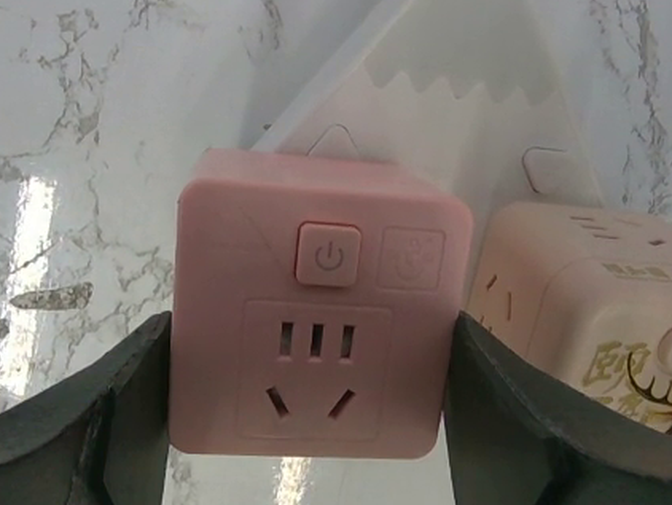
Tell me the x, y, z offset in cm from the gripper's fingertips to the plug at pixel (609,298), along camera axes x right, y down, z forward.
(6.4, -0.8, -1.4)
